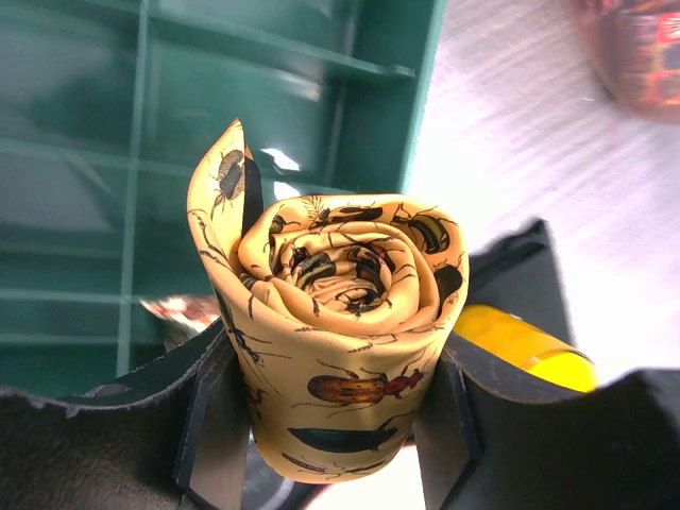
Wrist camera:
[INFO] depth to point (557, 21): 296 mm
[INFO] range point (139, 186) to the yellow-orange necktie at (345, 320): 195 mm
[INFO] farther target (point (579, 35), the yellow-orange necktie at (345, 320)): Point (579, 35)
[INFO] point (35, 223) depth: 222 mm
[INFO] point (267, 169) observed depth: 256 mm
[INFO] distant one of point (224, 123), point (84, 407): Point (224, 123)
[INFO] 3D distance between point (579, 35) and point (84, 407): 378 mm
